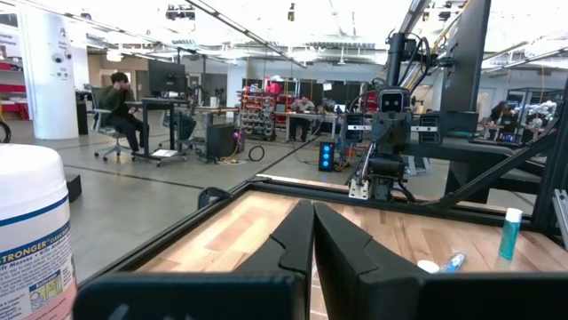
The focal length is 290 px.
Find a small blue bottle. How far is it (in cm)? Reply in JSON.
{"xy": [513, 216], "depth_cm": 48.2}
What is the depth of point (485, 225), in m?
0.591
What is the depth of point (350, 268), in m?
0.064
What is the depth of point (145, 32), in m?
4.691
